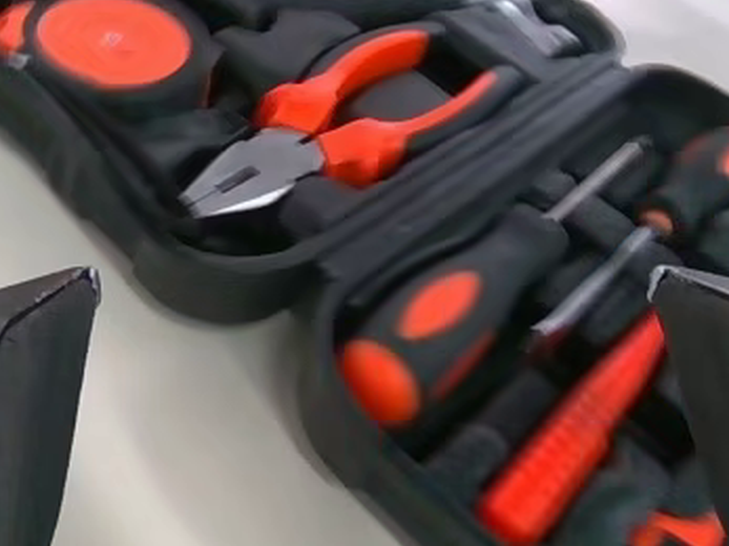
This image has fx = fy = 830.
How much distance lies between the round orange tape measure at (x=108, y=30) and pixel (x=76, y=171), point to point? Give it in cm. Estimated: 5.2 cm.
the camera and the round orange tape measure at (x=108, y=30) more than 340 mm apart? No
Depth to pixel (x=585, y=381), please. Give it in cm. Approximately 21.9 cm.
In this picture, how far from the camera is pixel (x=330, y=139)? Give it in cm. 24.8 cm from the camera.
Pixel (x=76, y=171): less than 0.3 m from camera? Yes
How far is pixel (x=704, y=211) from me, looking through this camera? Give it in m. That's 0.296 m.
